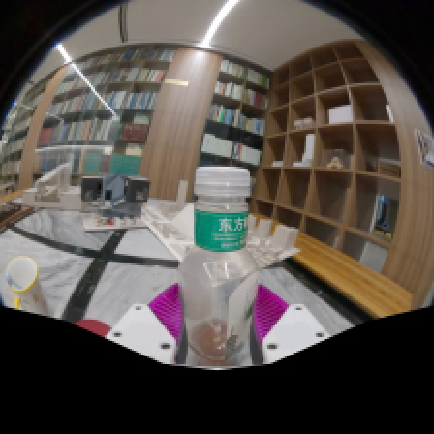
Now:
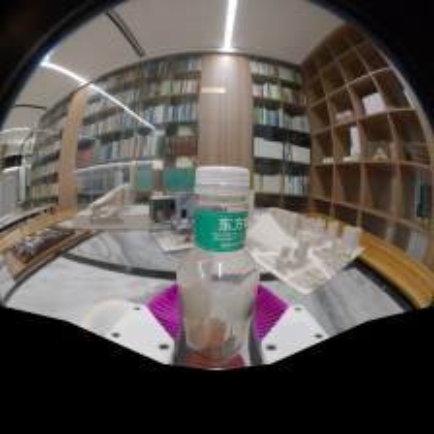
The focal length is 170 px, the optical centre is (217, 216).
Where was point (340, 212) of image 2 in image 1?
[283, 215]
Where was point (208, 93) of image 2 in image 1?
[170, 85]
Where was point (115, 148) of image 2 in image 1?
[72, 129]
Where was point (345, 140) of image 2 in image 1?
[299, 146]
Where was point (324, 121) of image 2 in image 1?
[281, 125]
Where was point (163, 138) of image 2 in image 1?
[117, 124]
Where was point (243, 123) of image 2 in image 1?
[197, 117]
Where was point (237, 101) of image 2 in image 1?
[196, 96]
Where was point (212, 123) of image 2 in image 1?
[166, 113]
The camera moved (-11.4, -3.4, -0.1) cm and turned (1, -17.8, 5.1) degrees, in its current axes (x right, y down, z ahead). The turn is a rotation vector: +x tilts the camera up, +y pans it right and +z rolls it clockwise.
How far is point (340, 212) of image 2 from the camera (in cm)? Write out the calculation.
Same point in image 1: (283, 215)
Lens distortion: too large to triangulate
Depth ≈ 184.6 cm
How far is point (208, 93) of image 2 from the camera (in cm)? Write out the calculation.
Same point in image 1: (170, 85)
Lens distortion: too large to triangulate
Depth ≈ 198.9 cm
